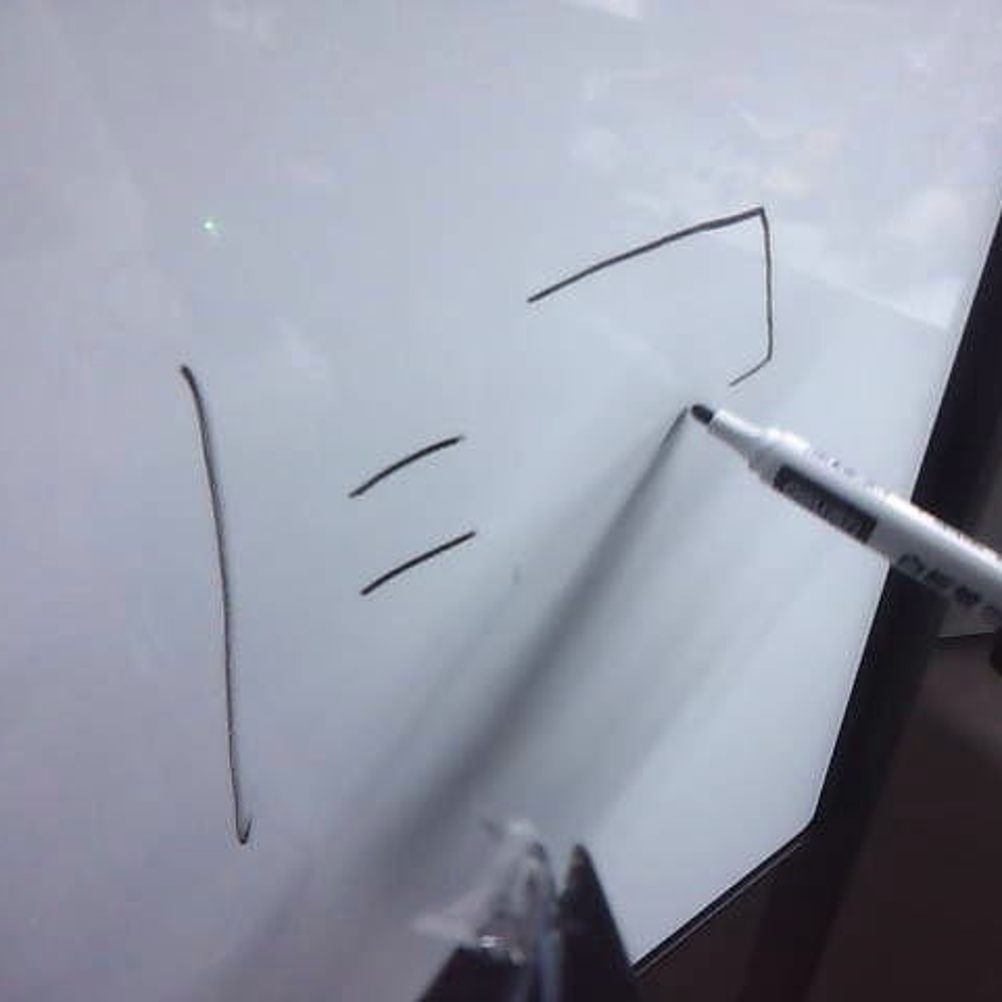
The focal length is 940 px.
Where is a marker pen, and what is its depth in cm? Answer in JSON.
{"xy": [915, 541], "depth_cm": 23.3}
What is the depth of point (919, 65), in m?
0.259
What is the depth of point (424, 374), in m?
0.199
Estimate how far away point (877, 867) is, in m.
1.274
